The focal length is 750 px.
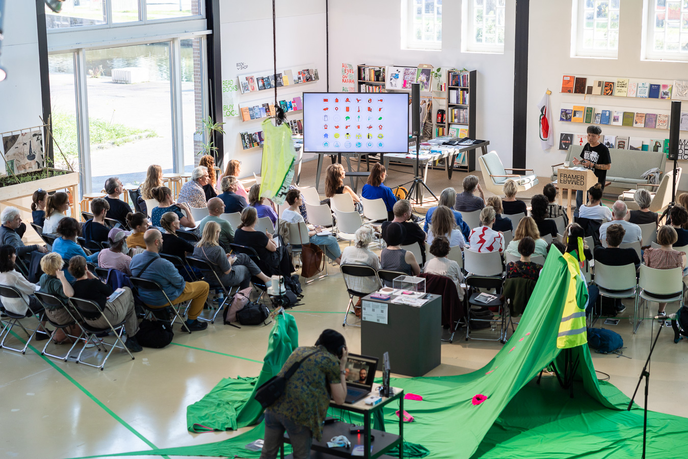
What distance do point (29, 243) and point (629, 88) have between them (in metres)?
9.91

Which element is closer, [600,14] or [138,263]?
[138,263]

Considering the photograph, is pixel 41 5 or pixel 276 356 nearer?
pixel 276 356

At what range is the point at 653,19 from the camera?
12516 millimetres

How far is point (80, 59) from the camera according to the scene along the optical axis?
11422 millimetres

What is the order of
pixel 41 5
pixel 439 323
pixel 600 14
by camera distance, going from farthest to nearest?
pixel 600 14
pixel 41 5
pixel 439 323

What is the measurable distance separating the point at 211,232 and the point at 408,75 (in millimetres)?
8351

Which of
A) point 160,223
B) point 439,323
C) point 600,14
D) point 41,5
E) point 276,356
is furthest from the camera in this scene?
point 600,14

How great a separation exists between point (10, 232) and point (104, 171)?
185 inches

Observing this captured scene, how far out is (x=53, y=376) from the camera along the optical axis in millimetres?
6500

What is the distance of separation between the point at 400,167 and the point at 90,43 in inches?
256

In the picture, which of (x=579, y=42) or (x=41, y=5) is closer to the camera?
(x=41, y=5)

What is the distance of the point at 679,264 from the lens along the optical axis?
280 inches

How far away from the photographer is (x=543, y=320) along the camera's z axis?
5.39 m

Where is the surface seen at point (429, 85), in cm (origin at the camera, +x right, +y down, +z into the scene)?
(168, -282, 1466)

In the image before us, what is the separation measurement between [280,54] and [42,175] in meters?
5.86

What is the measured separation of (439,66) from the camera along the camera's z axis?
48.0ft

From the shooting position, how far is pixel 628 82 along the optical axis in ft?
41.8

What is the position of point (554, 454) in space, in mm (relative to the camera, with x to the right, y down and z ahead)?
(1426, 1522, 5047)

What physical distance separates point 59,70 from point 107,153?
5.18ft

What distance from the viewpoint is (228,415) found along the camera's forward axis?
5.69m

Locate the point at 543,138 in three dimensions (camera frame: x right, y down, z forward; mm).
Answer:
(3675, -1680, 13773)

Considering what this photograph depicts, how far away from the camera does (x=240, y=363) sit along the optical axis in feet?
22.0
